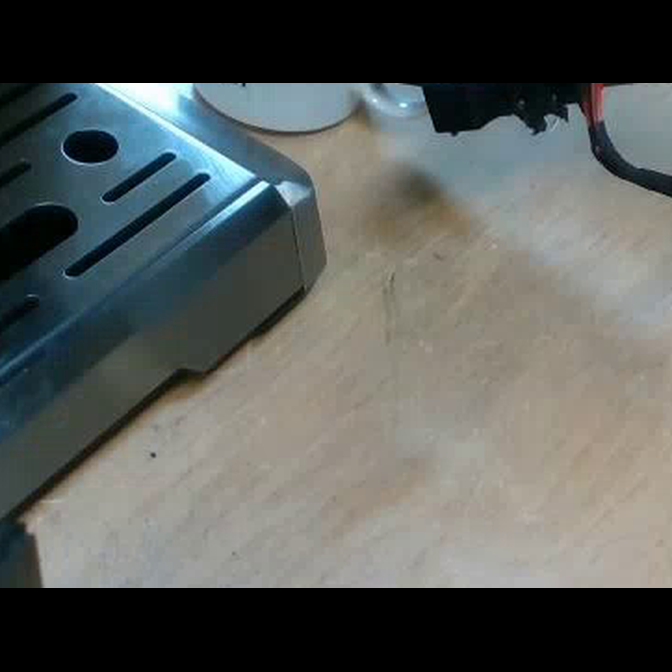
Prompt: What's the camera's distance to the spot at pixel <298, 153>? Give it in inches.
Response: roughly 19 inches

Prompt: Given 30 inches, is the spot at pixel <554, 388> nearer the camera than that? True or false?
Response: true

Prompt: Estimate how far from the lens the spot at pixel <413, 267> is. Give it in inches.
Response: roughly 18 inches

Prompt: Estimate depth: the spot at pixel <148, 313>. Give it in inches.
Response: roughly 14 inches

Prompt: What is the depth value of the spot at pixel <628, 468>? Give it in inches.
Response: roughly 16 inches

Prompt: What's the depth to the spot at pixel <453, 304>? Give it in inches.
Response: roughly 17 inches

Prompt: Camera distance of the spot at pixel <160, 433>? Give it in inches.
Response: roughly 15 inches

